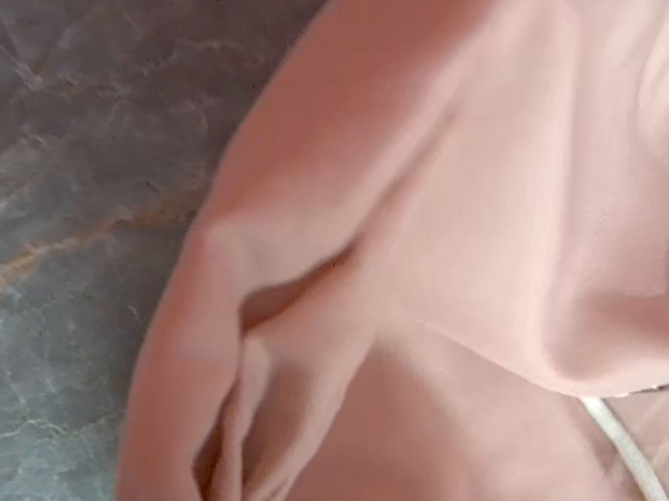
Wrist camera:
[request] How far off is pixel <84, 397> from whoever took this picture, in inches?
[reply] roughly 7.5 in
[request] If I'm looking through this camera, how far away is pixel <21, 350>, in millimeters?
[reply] roughly 185 mm
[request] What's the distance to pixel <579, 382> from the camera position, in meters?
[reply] roughly 0.182 m
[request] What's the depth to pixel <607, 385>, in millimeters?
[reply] roughly 185 mm
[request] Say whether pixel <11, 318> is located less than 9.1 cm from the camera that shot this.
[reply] no
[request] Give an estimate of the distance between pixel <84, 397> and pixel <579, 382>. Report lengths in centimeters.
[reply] roughly 13.8 cm
